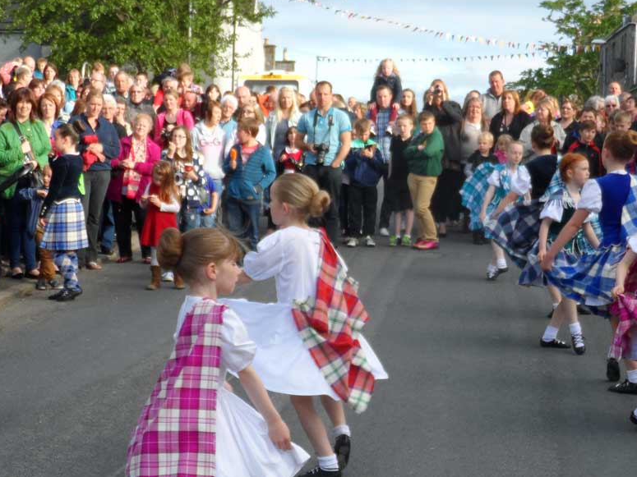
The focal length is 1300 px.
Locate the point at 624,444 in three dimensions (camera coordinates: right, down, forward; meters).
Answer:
(1.74, 1.17, 7.30)

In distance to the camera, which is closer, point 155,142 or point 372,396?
point 372,396

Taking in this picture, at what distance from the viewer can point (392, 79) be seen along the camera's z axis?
20.1m

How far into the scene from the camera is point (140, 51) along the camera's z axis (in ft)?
151

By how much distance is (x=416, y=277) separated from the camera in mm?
14464

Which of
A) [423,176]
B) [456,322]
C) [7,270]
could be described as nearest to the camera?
[456,322]

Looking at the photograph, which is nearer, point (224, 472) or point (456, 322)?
point (224, 472)

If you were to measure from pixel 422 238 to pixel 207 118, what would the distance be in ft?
10.8

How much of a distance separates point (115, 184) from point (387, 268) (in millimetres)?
3561

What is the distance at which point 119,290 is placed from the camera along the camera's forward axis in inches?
541

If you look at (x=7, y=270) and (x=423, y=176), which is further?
(x=423, y=176)

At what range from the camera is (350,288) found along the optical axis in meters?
6.72

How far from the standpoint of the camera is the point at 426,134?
17546mm

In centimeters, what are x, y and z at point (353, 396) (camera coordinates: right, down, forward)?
(18, 79, 647)

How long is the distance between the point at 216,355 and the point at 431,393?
4.12 metres

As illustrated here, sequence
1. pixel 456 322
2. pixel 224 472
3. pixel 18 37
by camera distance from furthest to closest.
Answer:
pixel 18 37 > pixel 456 322 > pixel 224 472

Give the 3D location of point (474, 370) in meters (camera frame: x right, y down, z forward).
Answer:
(1.14, 0.97, 9.45)

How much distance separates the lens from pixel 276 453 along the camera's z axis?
15.9ft

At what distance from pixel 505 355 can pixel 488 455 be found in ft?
10.1

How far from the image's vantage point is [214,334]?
4.73 meters

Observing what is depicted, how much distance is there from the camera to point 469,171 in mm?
18747

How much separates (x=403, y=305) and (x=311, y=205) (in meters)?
6.08

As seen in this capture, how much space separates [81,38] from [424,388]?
3940 centimetres
